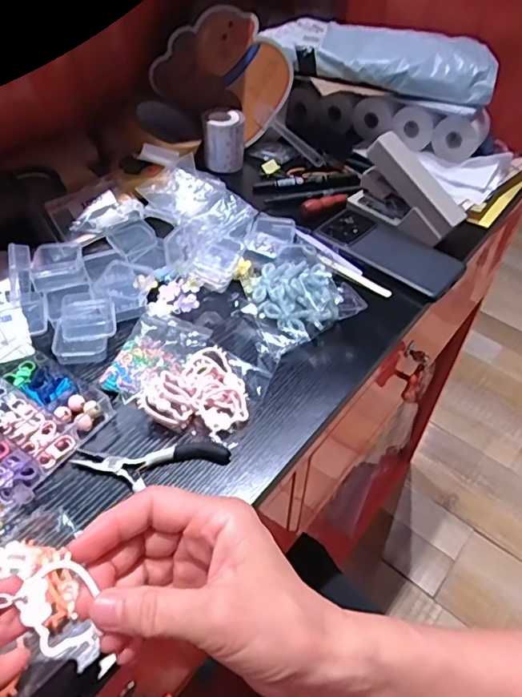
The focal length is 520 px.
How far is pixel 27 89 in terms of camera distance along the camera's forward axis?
603 mm

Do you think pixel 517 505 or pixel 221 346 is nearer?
pixel 221 346

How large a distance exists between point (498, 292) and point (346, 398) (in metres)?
1.245

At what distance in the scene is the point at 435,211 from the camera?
558 mm

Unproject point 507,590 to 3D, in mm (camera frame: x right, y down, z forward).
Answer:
(499, 489, 1061)

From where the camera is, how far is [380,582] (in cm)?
107.5

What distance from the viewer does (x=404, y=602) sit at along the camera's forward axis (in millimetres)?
1053

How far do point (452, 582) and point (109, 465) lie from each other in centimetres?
93.9

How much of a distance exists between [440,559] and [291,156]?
2.876ft

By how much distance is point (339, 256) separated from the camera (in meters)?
0.568

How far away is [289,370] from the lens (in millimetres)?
471

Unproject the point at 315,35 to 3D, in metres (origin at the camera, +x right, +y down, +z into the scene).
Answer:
(0.070, -0.402, 0.675)

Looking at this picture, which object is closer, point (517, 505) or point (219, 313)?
point (219, 313)

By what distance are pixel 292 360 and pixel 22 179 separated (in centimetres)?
35.1

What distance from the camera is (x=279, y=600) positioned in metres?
0.251

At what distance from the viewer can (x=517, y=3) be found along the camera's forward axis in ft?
2.104

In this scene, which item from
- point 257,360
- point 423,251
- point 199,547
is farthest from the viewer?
point 423,251

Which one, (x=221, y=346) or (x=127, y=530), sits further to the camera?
(x=221, y=346)

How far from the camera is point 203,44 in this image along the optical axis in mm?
647

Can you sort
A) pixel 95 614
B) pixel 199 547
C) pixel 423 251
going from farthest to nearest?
pixel 423 251, pixel 199 547, pixel 95 614

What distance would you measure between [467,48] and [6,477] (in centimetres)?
68.4

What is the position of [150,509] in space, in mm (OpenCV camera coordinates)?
(-58, 84, 275)

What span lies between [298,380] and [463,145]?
1.345ft
